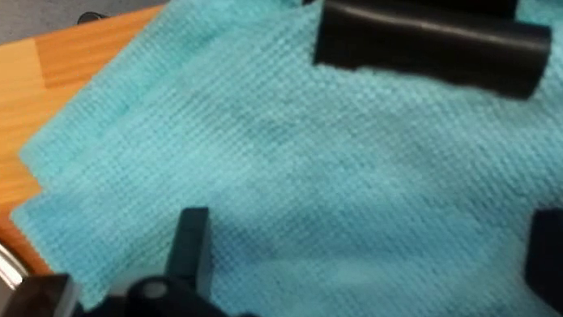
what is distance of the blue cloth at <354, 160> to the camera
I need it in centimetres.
About 15.5 centimetres.
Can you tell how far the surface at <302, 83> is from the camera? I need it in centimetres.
15.1 centimetres from the camera.
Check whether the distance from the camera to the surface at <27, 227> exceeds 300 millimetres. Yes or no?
no
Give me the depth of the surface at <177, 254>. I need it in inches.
Maybe 5.1 inches.
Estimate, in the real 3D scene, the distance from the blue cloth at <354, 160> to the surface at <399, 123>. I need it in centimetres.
Around 1.5 centimetres.
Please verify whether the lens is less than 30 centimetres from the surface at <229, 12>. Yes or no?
yes
